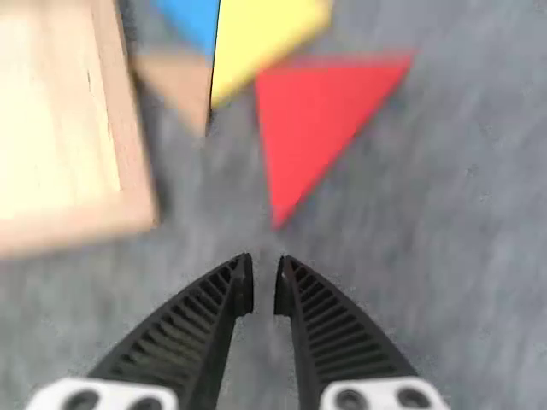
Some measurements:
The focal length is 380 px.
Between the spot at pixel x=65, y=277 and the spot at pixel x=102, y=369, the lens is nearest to the spot at pixel x=102, y=369.
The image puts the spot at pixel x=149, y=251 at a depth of 15.2 cm.
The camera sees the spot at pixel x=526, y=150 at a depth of 16.7 cm.
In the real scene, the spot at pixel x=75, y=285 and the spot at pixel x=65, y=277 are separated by 0.5 cm, point to point.
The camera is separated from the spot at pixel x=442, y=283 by 15.8 cm.
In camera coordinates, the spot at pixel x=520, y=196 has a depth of 16.5 cm.
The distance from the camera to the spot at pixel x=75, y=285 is 14.8 cm.
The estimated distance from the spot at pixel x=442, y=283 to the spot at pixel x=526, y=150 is 6.9 cm.
